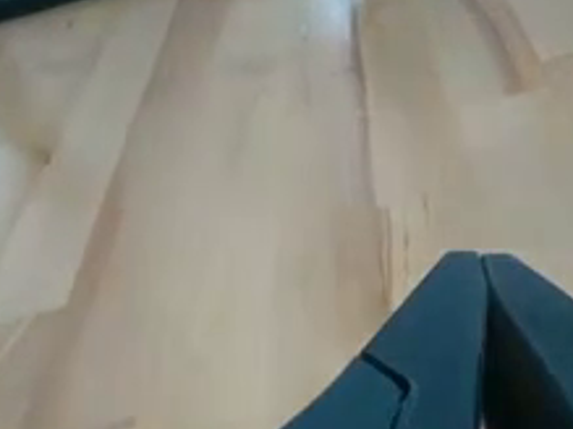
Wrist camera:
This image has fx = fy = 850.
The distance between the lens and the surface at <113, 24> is 65.7 cm.
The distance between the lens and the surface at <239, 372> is 31.5 cm.
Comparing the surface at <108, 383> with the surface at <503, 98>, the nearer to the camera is the surface at <108, 383>.
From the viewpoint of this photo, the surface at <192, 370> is 32.4 cm away.
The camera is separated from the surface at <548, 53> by 42.2 cm.
